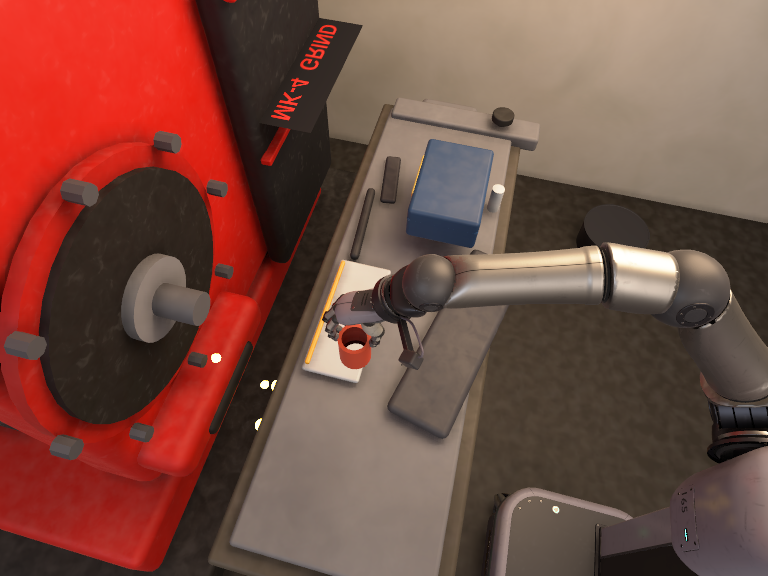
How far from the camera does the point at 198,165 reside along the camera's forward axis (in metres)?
1.21

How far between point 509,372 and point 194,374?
1189 mm

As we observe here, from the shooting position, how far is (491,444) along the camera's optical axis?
72.03 inches

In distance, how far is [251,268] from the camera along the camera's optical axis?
66.29 inches

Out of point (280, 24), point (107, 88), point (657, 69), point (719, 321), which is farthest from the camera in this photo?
point (657, 69)

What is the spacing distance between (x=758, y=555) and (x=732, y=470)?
4.02 inches

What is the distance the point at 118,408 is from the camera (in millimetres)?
1005

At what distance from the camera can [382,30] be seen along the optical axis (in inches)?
82.45

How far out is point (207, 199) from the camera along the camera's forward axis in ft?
3.95

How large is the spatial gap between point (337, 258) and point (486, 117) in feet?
2.06

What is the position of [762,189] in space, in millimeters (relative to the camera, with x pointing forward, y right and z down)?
(2274, 1709, -445)

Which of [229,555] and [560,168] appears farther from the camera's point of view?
[560,168]

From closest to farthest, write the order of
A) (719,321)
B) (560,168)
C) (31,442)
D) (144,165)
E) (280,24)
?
(719,321) → (144,165) → (280,24) → (31,442) → (560,168)

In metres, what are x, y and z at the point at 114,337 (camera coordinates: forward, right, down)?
(0.941, -0.503, 0.092)

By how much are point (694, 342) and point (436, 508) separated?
52.0 cm

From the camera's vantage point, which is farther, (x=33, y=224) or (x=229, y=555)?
(x=229, y=555)

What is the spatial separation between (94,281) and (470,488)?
4.552ft

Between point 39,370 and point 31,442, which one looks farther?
point 31,442

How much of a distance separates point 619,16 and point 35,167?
1.92 m

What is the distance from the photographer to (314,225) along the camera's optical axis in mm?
2167

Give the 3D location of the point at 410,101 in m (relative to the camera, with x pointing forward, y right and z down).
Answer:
(1.456, 0.077, -0.539)

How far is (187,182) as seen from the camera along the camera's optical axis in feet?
3.51

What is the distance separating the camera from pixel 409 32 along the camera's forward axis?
2.07 metres
